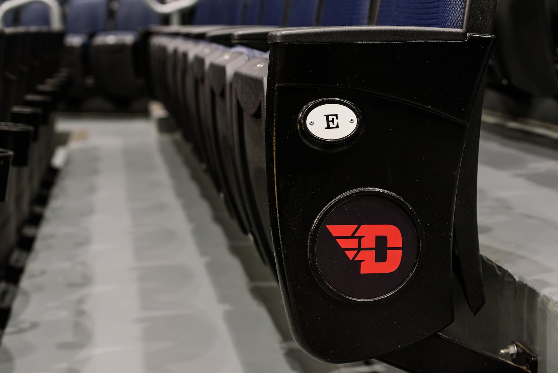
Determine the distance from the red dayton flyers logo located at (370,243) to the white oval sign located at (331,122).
~18.4 centimeters

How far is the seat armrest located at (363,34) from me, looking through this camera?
~130.6 centimeters

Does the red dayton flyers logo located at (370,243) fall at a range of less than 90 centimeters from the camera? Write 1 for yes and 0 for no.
0

